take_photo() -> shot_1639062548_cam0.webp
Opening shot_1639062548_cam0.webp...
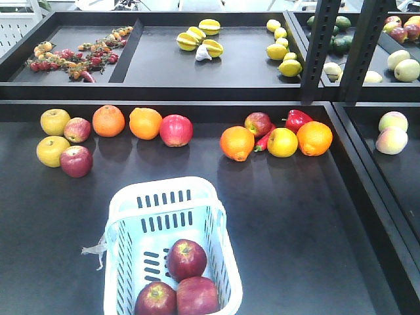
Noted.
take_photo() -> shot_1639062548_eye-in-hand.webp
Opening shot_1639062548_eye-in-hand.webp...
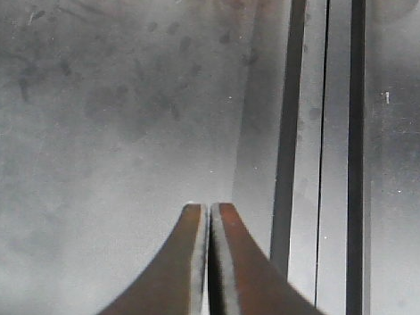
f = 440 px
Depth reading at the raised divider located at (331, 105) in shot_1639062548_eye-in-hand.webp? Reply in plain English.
Maybe 452 mm.
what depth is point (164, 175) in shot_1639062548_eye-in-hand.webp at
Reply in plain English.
The depth is 474 mm.
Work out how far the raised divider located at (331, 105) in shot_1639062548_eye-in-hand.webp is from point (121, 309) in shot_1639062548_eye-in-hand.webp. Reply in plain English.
Just about 412 mm.
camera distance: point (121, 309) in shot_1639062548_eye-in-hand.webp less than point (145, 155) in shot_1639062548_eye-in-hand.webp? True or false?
true
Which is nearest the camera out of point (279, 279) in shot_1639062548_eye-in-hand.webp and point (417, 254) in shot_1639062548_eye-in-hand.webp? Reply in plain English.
The nearer one is point (279, 279) in shot_1639062548_eye-in-hand.webp.
